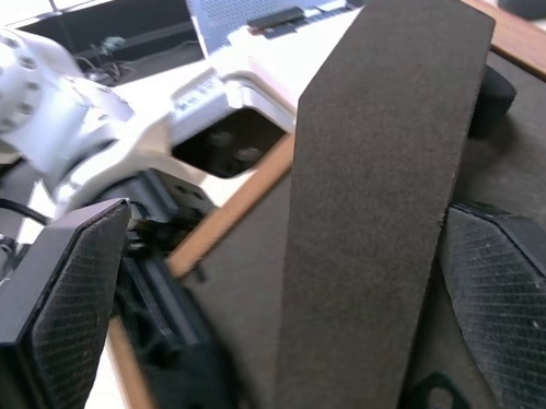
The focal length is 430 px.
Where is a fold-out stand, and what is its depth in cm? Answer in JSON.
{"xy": [382, 190], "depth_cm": 9.8}
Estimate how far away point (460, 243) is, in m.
0.09
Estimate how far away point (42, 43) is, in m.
0.20
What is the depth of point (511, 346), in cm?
7.2
